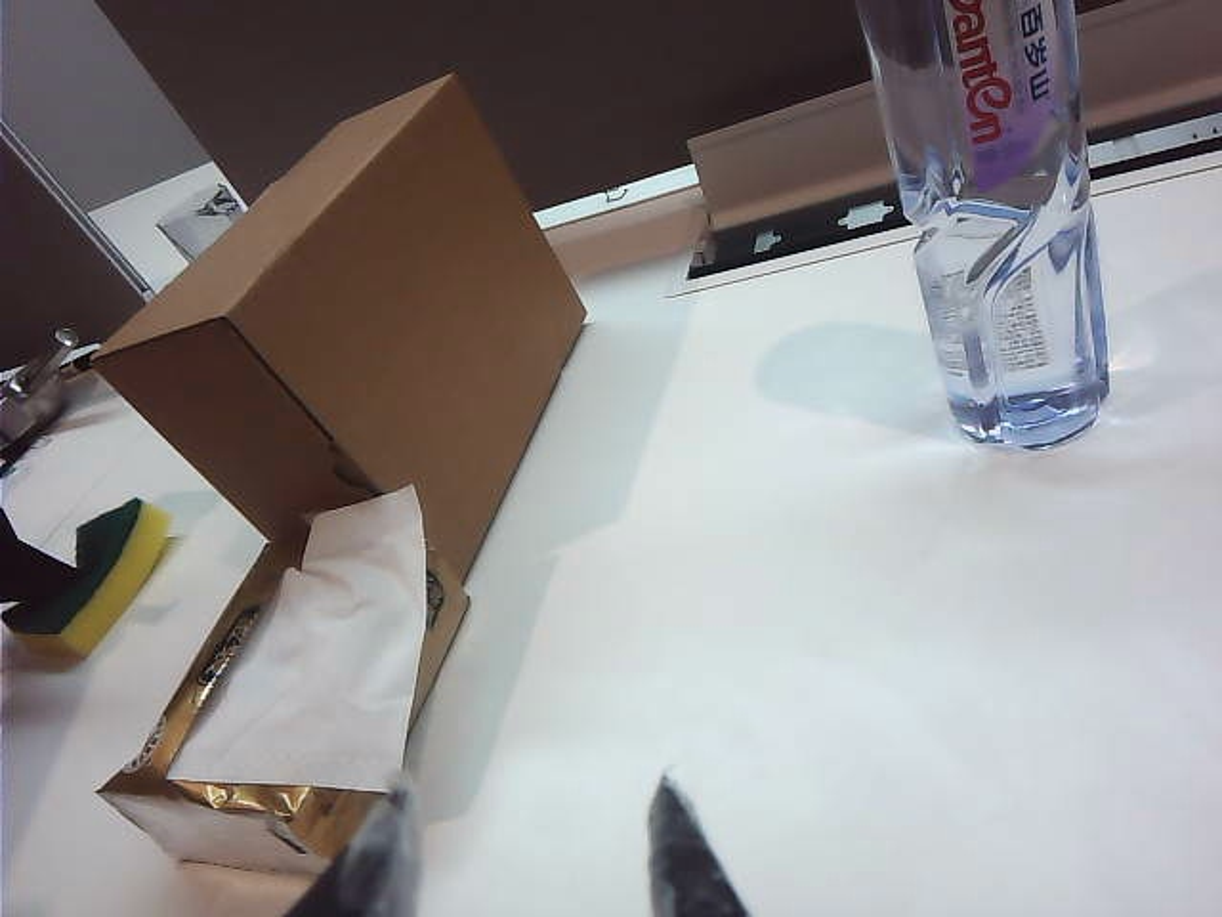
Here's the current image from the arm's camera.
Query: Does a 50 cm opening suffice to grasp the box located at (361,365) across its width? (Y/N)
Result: Y
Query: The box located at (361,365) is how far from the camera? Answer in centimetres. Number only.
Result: 39.1
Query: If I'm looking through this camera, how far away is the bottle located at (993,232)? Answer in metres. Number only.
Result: 0.297
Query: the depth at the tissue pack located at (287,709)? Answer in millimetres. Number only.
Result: 337
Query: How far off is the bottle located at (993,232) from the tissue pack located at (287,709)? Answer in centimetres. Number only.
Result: 31.2
